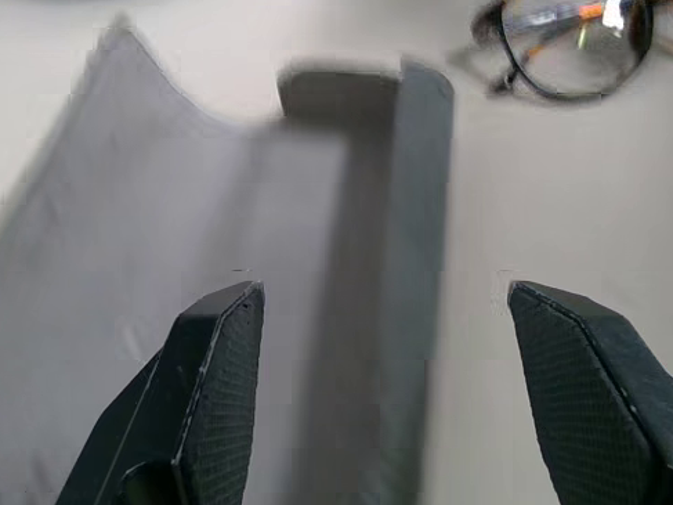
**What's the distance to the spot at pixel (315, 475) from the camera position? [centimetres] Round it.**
The depth is 12 cm.

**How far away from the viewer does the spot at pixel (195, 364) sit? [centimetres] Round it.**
I'd say 7 cm.

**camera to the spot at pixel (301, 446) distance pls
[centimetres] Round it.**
Depth: 13 cm.

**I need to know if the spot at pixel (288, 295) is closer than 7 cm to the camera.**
no

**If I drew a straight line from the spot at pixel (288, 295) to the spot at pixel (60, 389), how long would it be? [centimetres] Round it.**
My estimate is 7 cm.

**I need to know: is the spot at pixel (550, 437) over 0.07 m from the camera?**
yes

